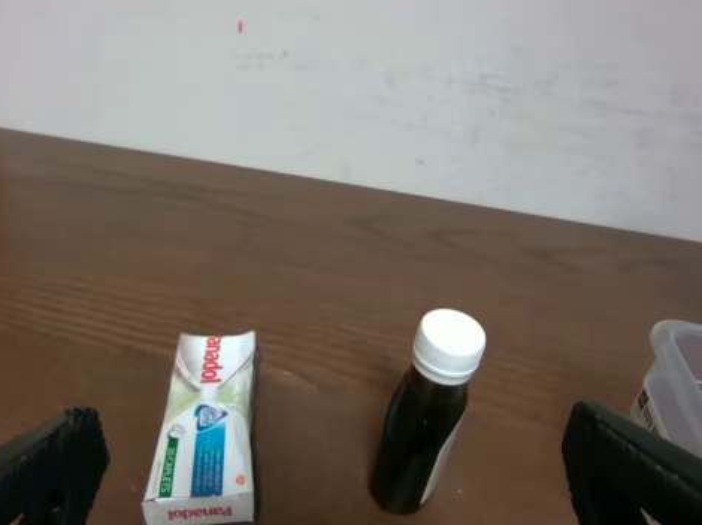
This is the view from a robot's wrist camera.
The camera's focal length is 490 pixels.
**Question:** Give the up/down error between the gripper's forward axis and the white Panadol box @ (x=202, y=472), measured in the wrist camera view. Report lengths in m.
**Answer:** down 0.123 metres

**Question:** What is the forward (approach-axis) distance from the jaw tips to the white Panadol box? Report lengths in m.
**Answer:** 0.093 metres

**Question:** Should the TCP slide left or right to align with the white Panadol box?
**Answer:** left

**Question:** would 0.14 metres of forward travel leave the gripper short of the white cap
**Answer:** no

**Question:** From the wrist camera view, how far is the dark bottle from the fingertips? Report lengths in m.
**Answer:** 0.138 metres

